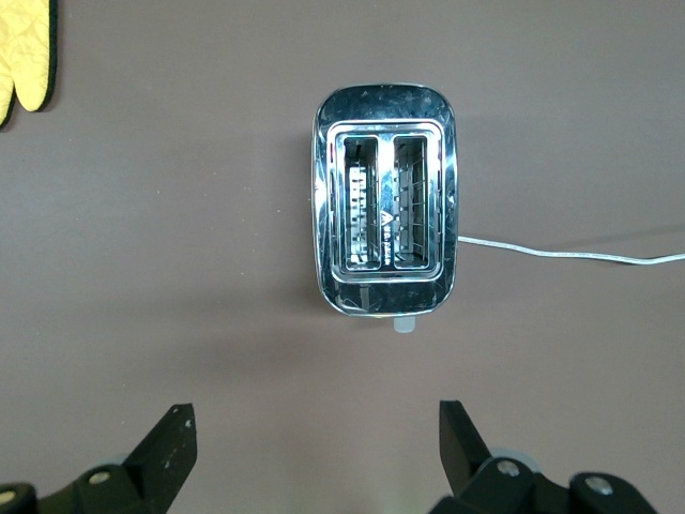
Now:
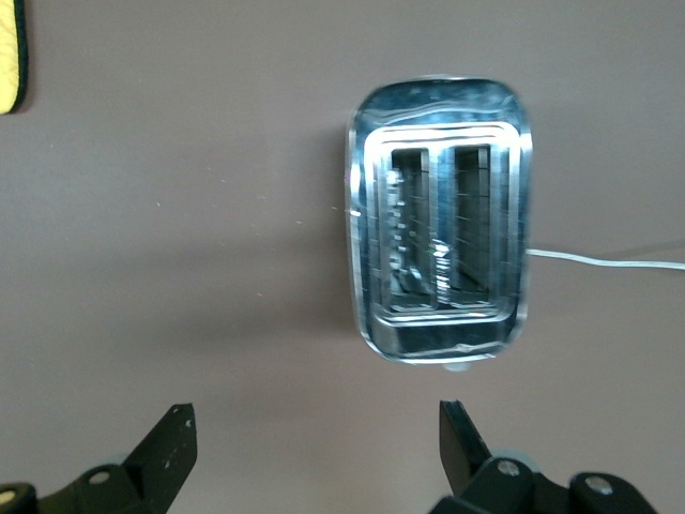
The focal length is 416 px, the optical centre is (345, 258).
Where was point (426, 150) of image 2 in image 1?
[374, 140]
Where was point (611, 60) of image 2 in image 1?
[543, 82]
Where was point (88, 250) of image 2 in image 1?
[94, 230]
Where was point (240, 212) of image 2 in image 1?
[228, 201]
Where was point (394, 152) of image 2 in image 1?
[349, 142]
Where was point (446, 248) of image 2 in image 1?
[390, 218]
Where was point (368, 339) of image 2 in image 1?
[328, 296]
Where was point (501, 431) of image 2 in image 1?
hidden
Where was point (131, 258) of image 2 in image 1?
[131, 238]
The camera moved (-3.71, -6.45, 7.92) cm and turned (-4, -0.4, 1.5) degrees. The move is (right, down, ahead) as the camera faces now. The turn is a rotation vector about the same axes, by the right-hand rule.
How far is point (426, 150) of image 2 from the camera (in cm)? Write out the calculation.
Same point in image 1: (374, 140)
Lens distortion: small
Without the rotation = (374, 140) rotated by (4, 0.4, -1.5) degrees = (374, 107)
Shift in x = 374 − 426 = -52 px
Pixels from centre = 374 − 345 = 29 px
Depth = (focal length × move right − pixels from centre × move ahead) ÷ shift = (416 × (-3.71) − 29 × 7.92) ÷ (-52) = (-1543.36 − 229.68) ÷ (-52) = -1773.04 ÷ (-52) = 34.1 cm
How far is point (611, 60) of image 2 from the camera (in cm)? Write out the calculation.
Same point in image 1: (543, 82)
Lens distortion: small
Without the rotation = (543, 82) rotated by (4, 0.4, -1.5) degrees = (548, 41)
Shift in x = 548 − 611 = -63 px
Pixels from centre = 548 − 345 = 203 px
Depth = (focal length × move right − pixels from centre × move ahead) ÷ shift = (416 × (-3.71) − 203 × 7.92) ÷ (-63) = (-1543.36 − 1607.76) ÷ (-63) = -3151.12 ÷ (-63) = 50.0 cm
